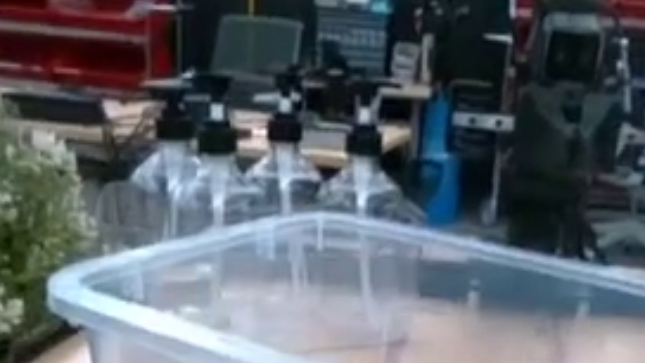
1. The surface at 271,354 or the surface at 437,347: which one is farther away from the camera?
the surface at 437,347
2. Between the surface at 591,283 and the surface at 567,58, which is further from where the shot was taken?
the surface at 567,58
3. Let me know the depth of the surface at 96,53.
5273 millimeters
